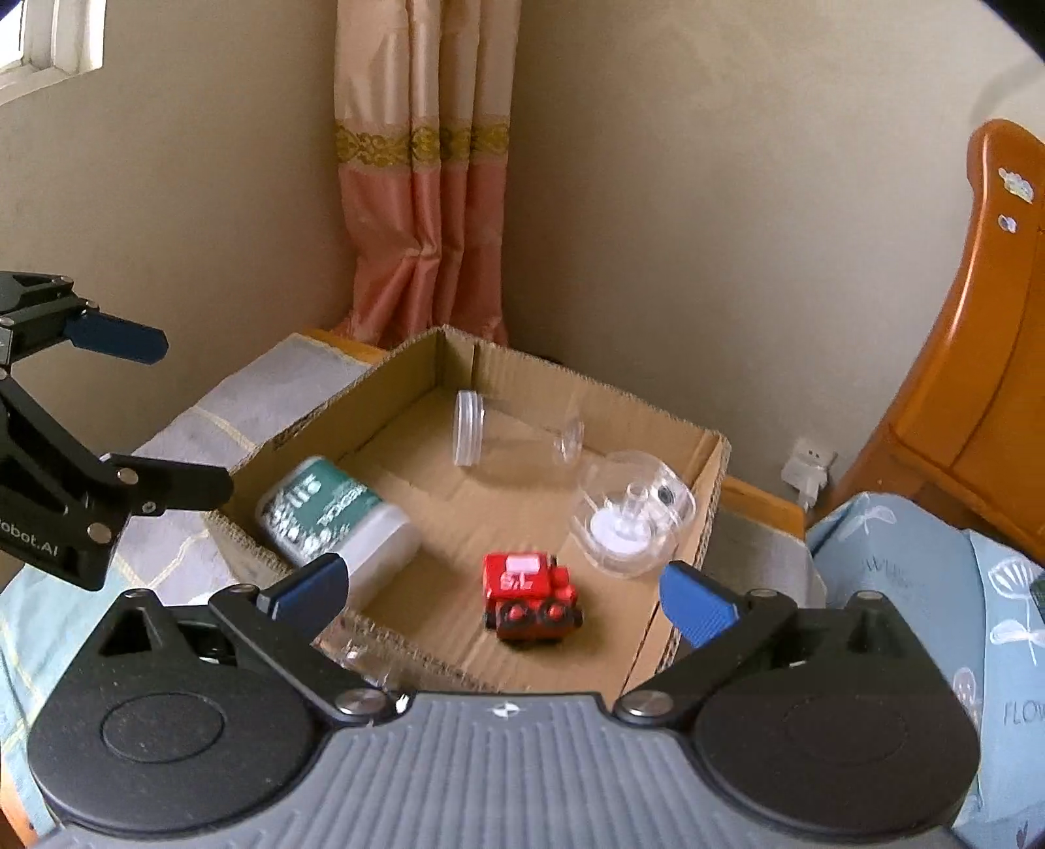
- If every pixel's x is replaced by image width minus x, does the red toy train at column 531, row 598 then sit to the left or right of the wall socket at column 810, row 467?
- Right
- To bring the camera into contact with one of the wall socket at column 810, row 467 or the red toy train at column 531, row 598, which needs more travel?
- The wall socket
- A rope from the camera is just long enough to reach the red toy train at column 531, row 598. Would it reach the wall socket at column 810, row 467 too?
- No
- If the grey checked cloth at column 262, row 399 is the target, which direction of camera turn would worsen the aim, left or right?
- Right
- If image x increased to the left instead, would the x of the red toy train at column 531, row 598 minus the x of the green MEDICAL label at column 337, row 513 be positive or negative?
- Negative
- After the wrist spins the camera 180 degrees about its viewing axis, where does the wall socket at column 810, row 467 appear, left or right?
- Left
